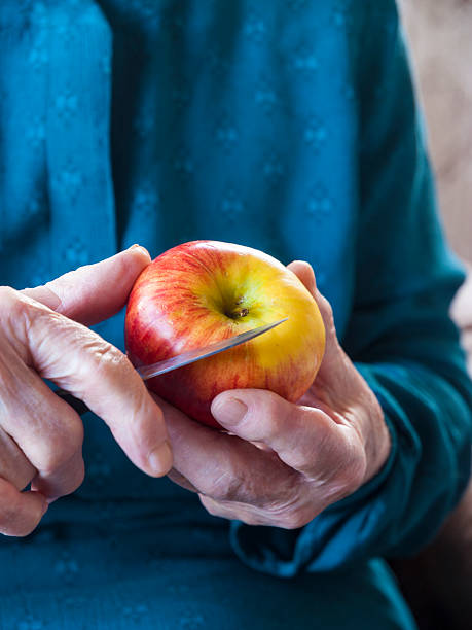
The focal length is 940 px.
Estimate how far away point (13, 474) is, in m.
0.343
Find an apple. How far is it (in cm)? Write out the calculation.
Location: (219, 313)
Opposite edges: (129, 305), (324, 344)
Span in the image = √((324 - 129)² + (344 - 305)²) = 199 px
Physical span ≈ 8.0 cm
Distance = focal length × physical span / span in the image = 940 × 8.0 / 199 = 37.8 cm
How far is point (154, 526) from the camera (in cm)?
49.6
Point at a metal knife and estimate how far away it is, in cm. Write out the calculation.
Location: (178, 360)
Opposite edges: (67, 401), (287, 317)
Span in the image = √((287 - 67)² + (401 - 317)²) = 235 px
Physical span ≈ 8.8 cm
Distance = focal length × physical span / span in the image = 940 × 8.8 / 235 = 35.2 cm
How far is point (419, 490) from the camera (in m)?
0.513
